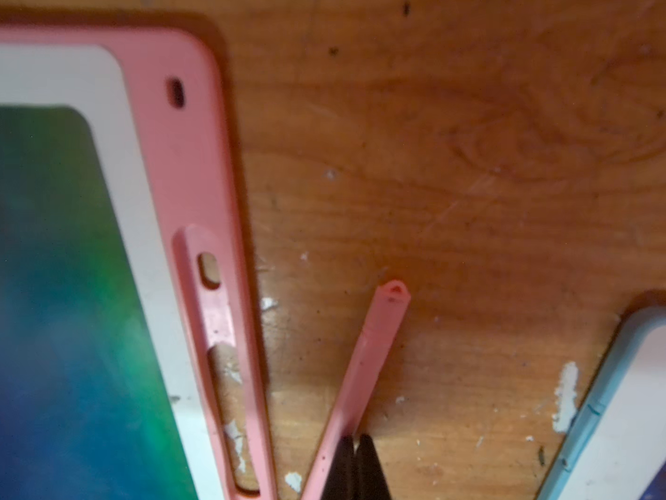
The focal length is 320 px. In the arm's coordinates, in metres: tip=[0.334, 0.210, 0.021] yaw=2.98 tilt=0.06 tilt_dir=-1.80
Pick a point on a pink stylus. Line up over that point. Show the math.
Pink stylus: at (388, 305)
Going straight down, the gripper lands at: (360, 443)
Offset right in the image ≈ 0.007 m
Offset up in the image ≈ 0.047 m
Image right, in the arm's axes = (cos(yaw), sin(yaw)) = (cos(2.98), sin(2.98)) = (-0.987, 0.161)
Image up, in the arm's axes = (-sin(yaw), cos(yaw)) = (-0.161, -0.987)
Move = offset right × image right + offset up × image up = 0.007 × (-0.987, 0.161) + 0.047 × (-0.161, -0.987) = (-0.014, -0.045) m
Target = tip + move = (0.334, 0.210) + (-0.014, -0.045) = (0.320, 0.165) m
Distance to move = √((-0.014)² + (-0.045)²) = 0.047 m
Lined up before the move (within 0.02 m)? 0.047 ≥ 0.02, so no
